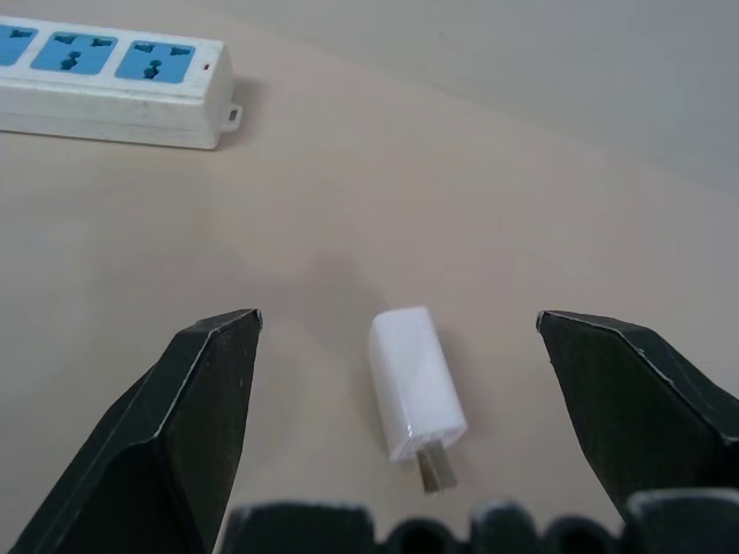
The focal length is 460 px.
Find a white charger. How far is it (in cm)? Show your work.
Position in the image: (416, 383)
Opposite edges: (398, 310), (439, 490)
Size in pixels = sqrt((439 - 398)**2 + (490 - 310)**2) = 185 px
Actual size ~ 6.9 cm
Distance from the camera = focal length * actual size / size in pixels = 460 * 6.9 / 185 = 17.2 cm
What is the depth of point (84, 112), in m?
0.23
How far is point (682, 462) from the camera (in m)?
0.06
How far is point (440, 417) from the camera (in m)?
0.16
